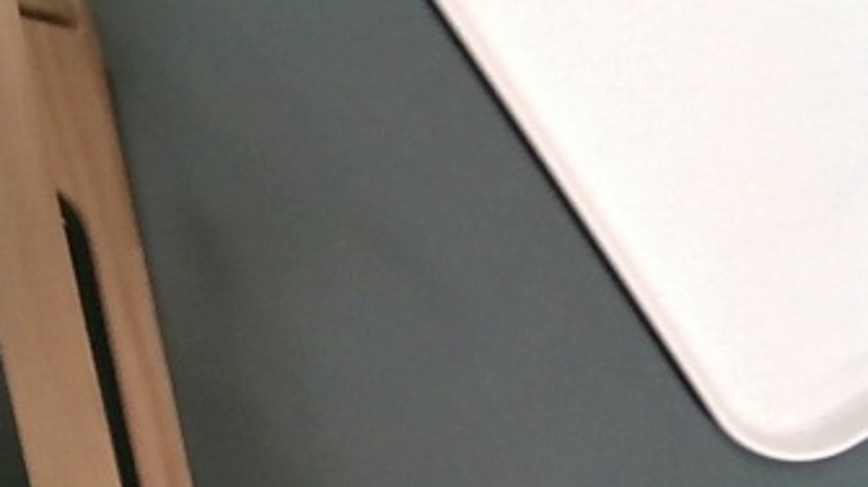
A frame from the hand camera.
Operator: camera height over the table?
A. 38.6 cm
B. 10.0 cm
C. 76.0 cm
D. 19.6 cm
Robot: A.
